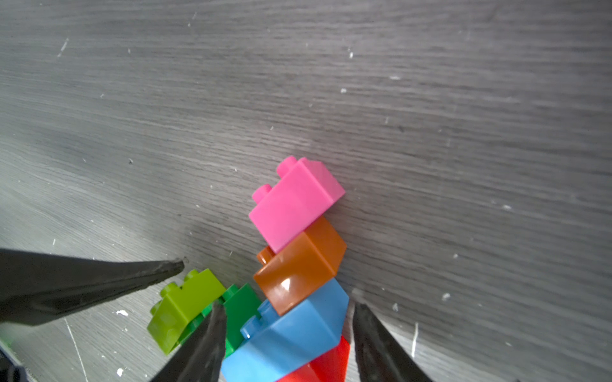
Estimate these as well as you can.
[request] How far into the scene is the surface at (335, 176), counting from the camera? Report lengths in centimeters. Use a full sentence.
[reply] Along the camera's viewing axis, the surface at (335, 176) is 10.4 cm out.
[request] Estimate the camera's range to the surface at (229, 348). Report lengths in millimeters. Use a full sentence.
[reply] The surface at (229, 348) sits 101 mm from the camera.
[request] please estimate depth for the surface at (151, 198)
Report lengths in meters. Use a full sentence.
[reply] From the lens, the surface at (151, 198) is about 0.156 m away.
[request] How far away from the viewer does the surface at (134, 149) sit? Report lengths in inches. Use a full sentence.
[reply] In camera coordinates, the surface at (134, 149) has a depth of 6.2 in.
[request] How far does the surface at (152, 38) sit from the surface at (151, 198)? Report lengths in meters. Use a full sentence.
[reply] The direct distance between the surface at (151, 198) and the surface at (152, 38) works out to 0.100 m.
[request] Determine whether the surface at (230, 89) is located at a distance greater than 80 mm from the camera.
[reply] Yes.
